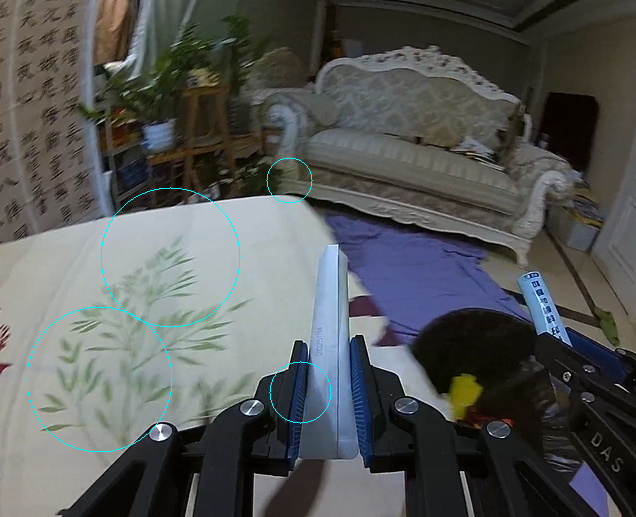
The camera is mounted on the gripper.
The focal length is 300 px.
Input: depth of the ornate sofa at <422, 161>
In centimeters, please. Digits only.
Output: 148.8
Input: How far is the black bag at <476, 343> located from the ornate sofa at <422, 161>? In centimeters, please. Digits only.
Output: 132.1
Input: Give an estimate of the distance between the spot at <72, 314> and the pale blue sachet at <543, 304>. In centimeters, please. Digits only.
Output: 38.4
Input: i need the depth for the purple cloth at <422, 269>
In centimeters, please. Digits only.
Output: 140.6
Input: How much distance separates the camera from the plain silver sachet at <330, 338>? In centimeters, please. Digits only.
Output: 12.2
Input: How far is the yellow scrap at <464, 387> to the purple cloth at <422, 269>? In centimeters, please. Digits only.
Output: 107.4
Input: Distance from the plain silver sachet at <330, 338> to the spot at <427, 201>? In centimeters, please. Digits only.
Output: 161.7
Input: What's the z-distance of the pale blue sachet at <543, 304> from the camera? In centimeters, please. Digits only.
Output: 14.4
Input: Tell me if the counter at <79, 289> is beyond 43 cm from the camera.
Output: No
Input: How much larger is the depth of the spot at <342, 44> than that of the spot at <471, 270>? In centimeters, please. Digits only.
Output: 299.1
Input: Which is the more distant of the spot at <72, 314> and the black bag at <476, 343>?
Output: black bag at <476, 343>
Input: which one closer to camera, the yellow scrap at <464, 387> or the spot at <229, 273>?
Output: spot at <229, 273>
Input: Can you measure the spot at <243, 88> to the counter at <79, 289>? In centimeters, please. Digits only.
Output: 145.4
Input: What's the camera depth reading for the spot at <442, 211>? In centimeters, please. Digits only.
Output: 157.7
